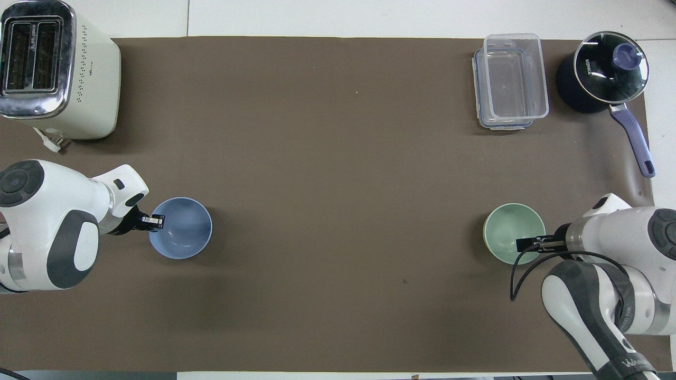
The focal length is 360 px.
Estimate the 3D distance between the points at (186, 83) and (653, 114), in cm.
114.0
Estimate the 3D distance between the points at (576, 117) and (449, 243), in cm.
44.1
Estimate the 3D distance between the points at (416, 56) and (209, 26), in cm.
52.4
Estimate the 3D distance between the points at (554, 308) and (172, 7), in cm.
104.1
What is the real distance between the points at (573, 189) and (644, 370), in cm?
53.6
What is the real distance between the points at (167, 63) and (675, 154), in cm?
125.2
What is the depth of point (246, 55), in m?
0.893
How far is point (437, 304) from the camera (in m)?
0.830
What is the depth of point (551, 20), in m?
0.909
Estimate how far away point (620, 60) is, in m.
0.760
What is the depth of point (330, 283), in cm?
83.7
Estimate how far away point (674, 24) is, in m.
0.899
